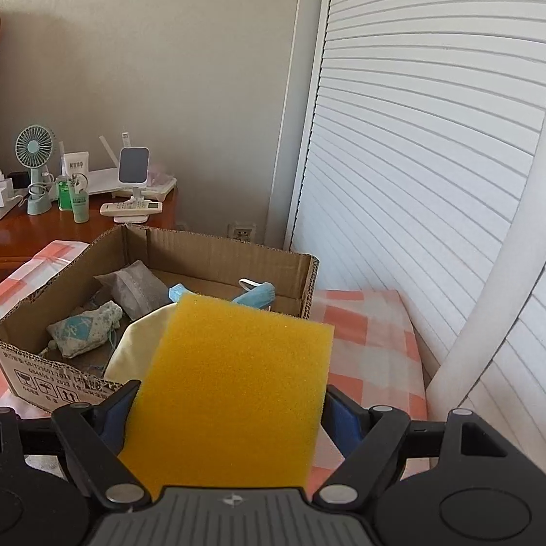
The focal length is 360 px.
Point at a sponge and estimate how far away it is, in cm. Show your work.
Position in the image: (227, 409)
Edges: (140, 388), (318, 429)
Apparent span = √((318 − 140)² + (429 − 388)²) = 183 px
Real span ≈ 5.8 cm
Distance from the camera = focal length × real span ÷ apparent span = 360 × 5.8 ÷ 183 = 11.4 cm
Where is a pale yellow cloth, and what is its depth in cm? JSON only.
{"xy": [129, 363], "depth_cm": 30.4}
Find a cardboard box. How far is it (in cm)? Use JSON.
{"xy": [208, 264], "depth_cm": 45.0}
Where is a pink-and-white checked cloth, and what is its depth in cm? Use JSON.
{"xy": [375, 363], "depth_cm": 38.0}
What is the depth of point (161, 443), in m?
0.105
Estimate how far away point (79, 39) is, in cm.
68.4
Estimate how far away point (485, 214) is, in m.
0.315
